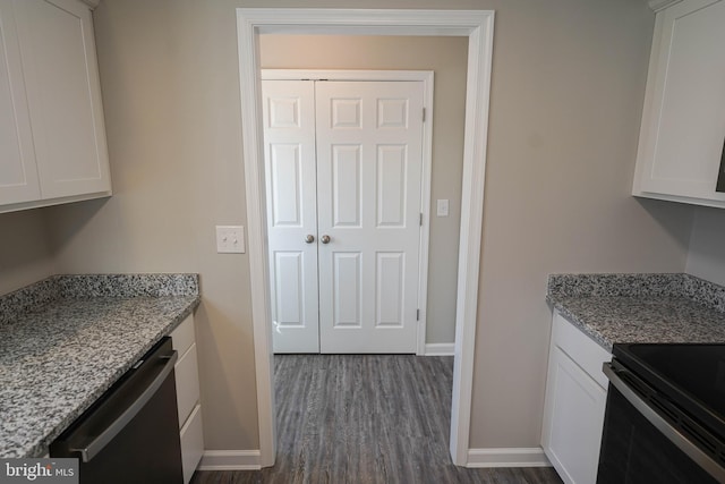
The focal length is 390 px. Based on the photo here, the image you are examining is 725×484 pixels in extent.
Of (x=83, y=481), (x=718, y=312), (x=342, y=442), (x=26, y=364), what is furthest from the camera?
(x=342, y=442)

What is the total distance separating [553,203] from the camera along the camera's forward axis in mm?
1725

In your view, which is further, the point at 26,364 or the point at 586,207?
the point at 586,207

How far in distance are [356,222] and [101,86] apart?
5.55ft

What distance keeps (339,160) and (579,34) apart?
5.21 feet

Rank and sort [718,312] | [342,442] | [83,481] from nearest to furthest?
[83,481]
[718,312]
[342,442]

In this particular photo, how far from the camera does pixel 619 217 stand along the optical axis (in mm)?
1745

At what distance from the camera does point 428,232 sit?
9.34 feet

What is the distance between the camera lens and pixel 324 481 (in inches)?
73.3

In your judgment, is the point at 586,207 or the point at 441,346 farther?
the point at 441,346

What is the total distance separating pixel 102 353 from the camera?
1.22 metres

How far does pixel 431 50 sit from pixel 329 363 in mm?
2354

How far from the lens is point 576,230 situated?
5.74 ft

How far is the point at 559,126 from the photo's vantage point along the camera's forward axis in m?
1.67

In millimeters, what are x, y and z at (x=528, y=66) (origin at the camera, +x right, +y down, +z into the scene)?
(690, -730, 1616)

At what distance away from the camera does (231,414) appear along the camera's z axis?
1895 mm

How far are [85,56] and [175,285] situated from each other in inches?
38.3

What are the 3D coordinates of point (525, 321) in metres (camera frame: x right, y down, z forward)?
(0.77, 0.37, 1.83)

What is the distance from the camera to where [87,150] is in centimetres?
151

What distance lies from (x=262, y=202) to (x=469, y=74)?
1052mm

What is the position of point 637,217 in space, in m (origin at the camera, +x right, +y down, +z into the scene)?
(1.23, -0.11, 1.75)

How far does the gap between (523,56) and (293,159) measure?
1637 millimetres

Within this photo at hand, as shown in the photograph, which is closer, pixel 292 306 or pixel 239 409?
pixel 239 409
